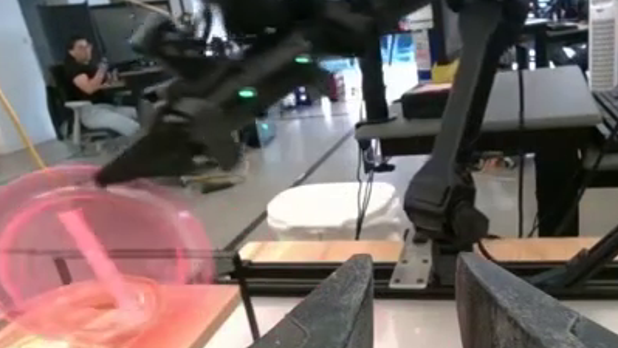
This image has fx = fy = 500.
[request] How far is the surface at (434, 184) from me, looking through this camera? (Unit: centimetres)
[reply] 61.5
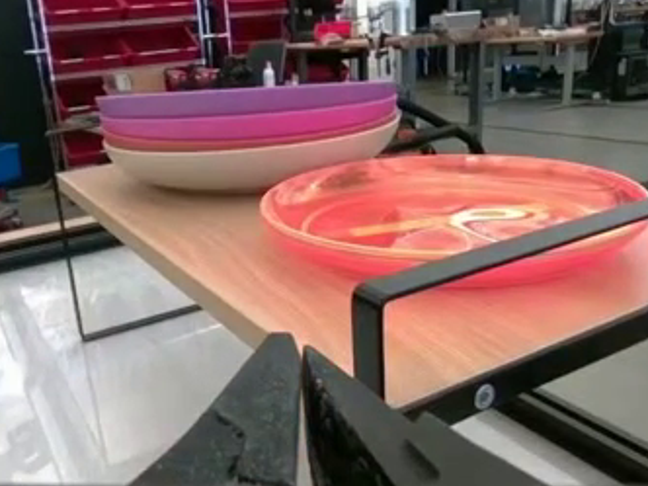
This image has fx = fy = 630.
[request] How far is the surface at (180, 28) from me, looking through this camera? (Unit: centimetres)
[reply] 400.3
